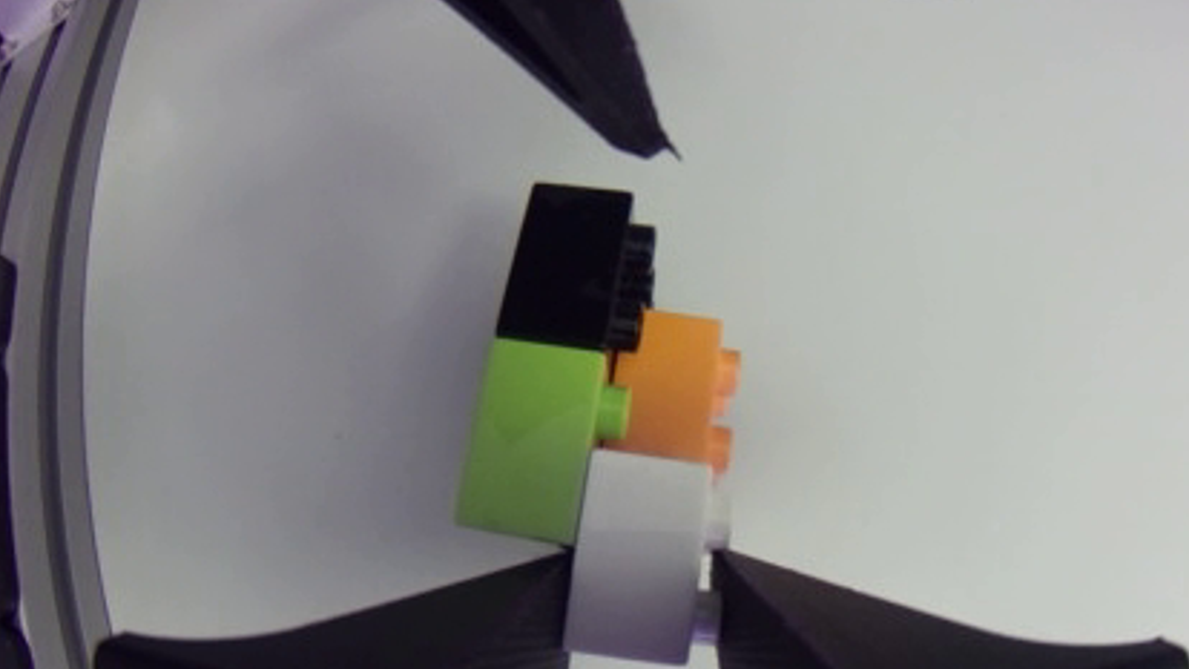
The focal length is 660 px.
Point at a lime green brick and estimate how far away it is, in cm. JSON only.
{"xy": [552, 409], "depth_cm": 11.3}
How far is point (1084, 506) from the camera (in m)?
0.167
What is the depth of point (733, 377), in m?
0.139
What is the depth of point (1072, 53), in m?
0.233
